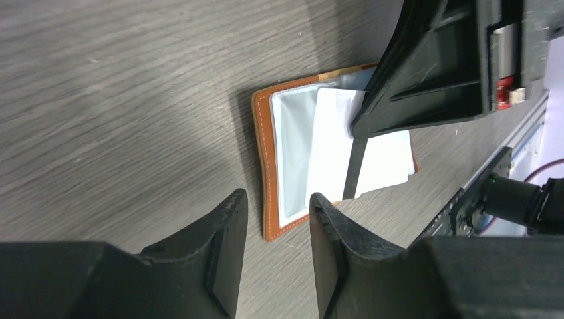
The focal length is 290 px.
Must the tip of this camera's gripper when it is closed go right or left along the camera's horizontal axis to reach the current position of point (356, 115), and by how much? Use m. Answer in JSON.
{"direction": "right", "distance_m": 0.054}

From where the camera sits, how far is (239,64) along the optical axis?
158 millimetres

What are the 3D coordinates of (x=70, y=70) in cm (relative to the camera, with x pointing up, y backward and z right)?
(3.7, -11.5, -8.5)

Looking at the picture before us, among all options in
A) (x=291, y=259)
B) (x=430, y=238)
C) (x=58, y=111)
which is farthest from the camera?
(x=291, y=259)

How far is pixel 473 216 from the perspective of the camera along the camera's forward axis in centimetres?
42.3

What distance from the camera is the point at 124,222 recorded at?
0.461ft

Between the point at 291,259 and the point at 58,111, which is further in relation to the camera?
the point at 291,259

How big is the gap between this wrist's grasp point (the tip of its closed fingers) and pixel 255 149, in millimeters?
40

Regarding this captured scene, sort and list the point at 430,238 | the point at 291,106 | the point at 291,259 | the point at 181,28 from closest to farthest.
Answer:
the point at 430,238 < the point at 181,28 < the point at 291,106 < the point at 291,259

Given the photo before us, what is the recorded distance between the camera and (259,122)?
6.48 inches

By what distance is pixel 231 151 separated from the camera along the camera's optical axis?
0.168 m

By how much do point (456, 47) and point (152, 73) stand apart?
164 millimetres

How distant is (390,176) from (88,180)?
20.6 centimetres

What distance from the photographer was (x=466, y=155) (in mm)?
392

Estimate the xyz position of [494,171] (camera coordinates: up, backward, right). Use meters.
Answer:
(-0.017, -0.457, 0.342)

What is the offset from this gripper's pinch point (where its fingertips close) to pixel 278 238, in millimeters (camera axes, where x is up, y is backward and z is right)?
(-38, -59, 0)

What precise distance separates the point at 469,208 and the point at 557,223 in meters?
0.094

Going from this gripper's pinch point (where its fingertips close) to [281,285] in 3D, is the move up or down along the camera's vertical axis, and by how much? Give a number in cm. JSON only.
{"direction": "down", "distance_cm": 7.9}

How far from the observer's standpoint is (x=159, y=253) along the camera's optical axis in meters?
0.069

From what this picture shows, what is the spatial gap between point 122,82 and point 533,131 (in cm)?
73.1

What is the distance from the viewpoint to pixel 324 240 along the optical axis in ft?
0.289

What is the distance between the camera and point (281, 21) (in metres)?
0.168

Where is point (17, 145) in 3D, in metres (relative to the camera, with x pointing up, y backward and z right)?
(0.006, -0.110, -0.102)

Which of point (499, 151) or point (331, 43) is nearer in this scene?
point (331, 43)

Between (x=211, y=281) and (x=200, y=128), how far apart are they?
0.323 feet

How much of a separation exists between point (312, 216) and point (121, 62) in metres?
0.106

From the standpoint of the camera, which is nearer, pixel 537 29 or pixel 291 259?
pixel 537 29
